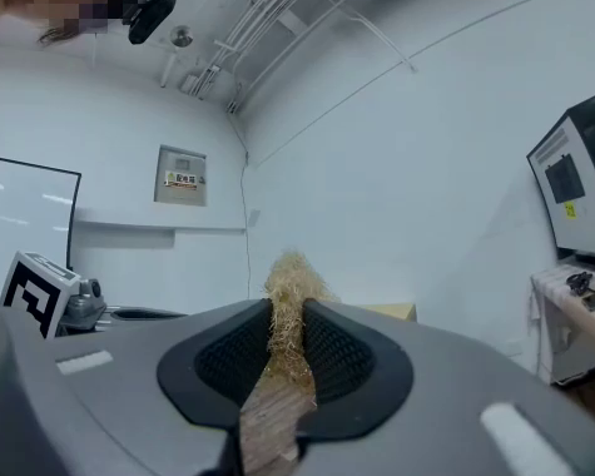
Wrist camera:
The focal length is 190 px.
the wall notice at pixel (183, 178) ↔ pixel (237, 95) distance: 4 ft.
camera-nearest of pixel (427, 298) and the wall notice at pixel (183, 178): Pixel (427, 298).
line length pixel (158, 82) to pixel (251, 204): 6 ft.
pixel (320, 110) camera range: 4 ft.
